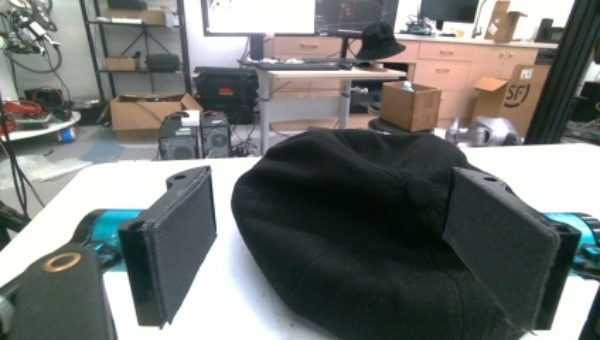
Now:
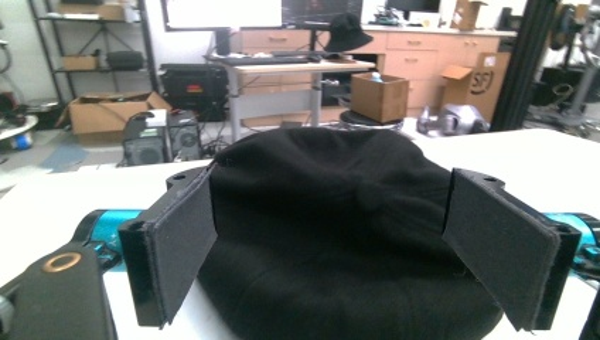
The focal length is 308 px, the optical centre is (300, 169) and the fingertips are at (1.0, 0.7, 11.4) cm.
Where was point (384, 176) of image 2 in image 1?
[432, 175]
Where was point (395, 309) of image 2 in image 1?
[446, 294]
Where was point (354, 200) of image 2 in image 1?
[405, 195]
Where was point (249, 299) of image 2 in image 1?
[309, 277]
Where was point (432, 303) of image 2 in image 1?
[478, 292]
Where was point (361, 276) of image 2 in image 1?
[410, 265]
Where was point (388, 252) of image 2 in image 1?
[434, 245]
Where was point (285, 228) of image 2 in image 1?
[336, 218]
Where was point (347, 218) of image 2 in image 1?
[396, 211]
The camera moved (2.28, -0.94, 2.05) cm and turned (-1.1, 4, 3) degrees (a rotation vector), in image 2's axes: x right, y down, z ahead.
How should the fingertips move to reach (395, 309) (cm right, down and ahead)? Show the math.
Match in image 1: (446, 294)
Lens distortion: small
Corrected for the turn = (446, 294) rotated by (1.1, -4, -3) degrees = (425, 277)
Parallax in y = 277 - 309 = -32 px
Pixels from centre = 277 - 169 = 108 px
Depth = (focal length · move down - pixels from centre · move ahead) / parallax = (308 · (-0.94) - 108 · 2.05) / (-32) = (-289.52 - 221.4) / (-32) = -510.92 / (-32) = 16.0 cm
Right of the camera = (x - centre x) · depth / focal length = (395 - 300) · 16.0 / 308 = 4.9 cm
Down from the camera = (y - centre y) · depth / focal length = (309 - 169) · 16.0 / 308 = 7.3 cm
Offset = (right, down, depth) - fingertips = (4.9, 7.3, 16.0) - (1.0, 0.7, 11.4) = (3.9, 6.6, 4.6) cm
Would the fingertips close on that exact spot? no
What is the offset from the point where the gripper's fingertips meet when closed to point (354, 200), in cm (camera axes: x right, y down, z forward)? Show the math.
Match in image 1: (405, 195)
Lens distortion: small
Corrected for the turn = (405, 195) rotated by (1.1, -4, -3) degrees = (382, 184)
Parallax in x = 382 - 354 = 28 px
Pixels from centre = 382 - 300 = 82 px
Depth = (focal length · move right - pixels from centre · move ahead) / parallax = (308 · 2.28 - 82 · 2.05) / 28 = (702.24 - 168.1) / 28 = 534.14 / 28 = 19.1 cm
Right of the camera = (x - centre x) · depth / focal length = (354 - 300) · 19.1 / 308 = 3.3 cm
Down from the camera = (y - centre y) · depth / focal length = (200 - 169) · 19.1 / 308 = 1.9 cm
Offset = (right, down, depth) - fingertips = (3.3, 1.9, 19.1) - (1.0, 0.7, 11.4) = (2.3, 1.2, 7.7) cm
Would the fingertips close on that exact spot? no
